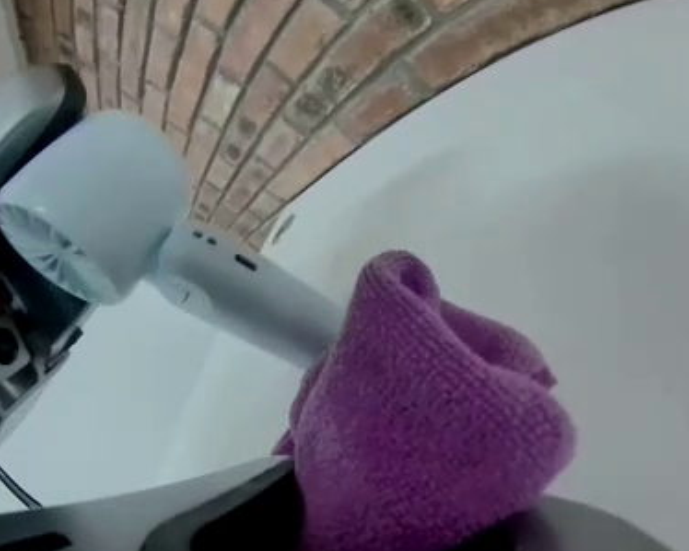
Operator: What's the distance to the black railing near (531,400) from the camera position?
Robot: not in this picture
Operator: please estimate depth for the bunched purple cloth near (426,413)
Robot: 62 millimeters
